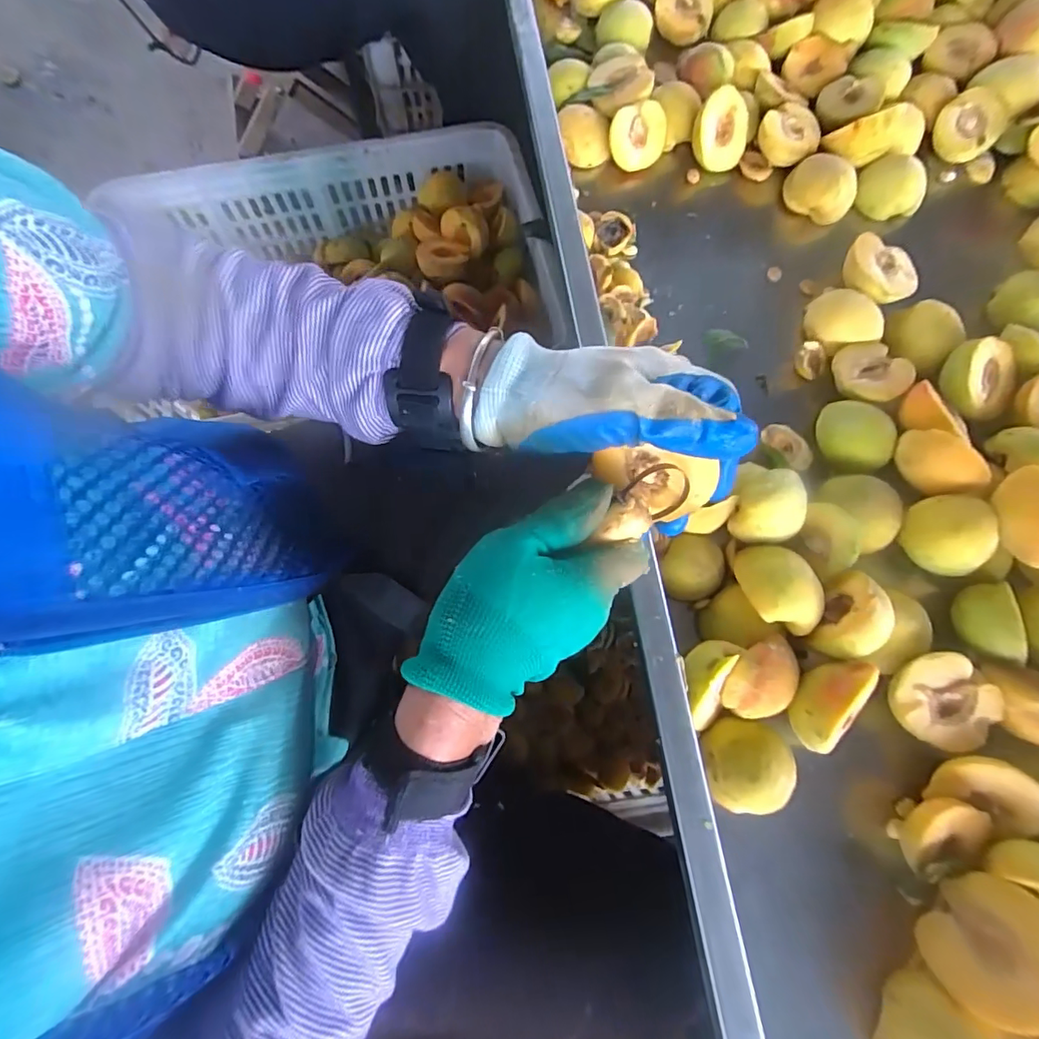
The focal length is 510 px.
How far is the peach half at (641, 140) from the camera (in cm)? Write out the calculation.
Edge pixels: (639, 101), (639, 172)
Physical span ≈ 6.7 cm
Apparent span = 172 - 101 = 71 px
Distance from the camera = focal length × physical span / apparent span = 510 × 6.7 / 71 = 48.1 cm
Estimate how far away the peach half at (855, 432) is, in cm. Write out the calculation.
Edge pixels: (814, 436), (897, 436)
Physical span ≈ 6.8 cm
Apparent span = 897 - 814 = 83 px
Distance from the camera = focal length × physical span / apparent span = 510 × 6.8 / 83 = 41.8 cm
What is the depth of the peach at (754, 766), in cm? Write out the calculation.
Edge pixels: (747, 720), (747, 815)
Physical span ≈ 6.3 cm
Apparent span = 815 - 720 = 95 px
Distance from the camera = focal length × physical span / apparent span = 510 × 6.3 / 95 = 33.8 cm
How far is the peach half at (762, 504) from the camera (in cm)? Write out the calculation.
Edge pixels: (730, 516), (806, 516)
Physical span ≈ 5.4 cm
Apparent span = 806 - 730 = 76 px
Distance from the camera = focal length × physical span / apparent span = 510 × 5.4 / 76 = 36.2 cm
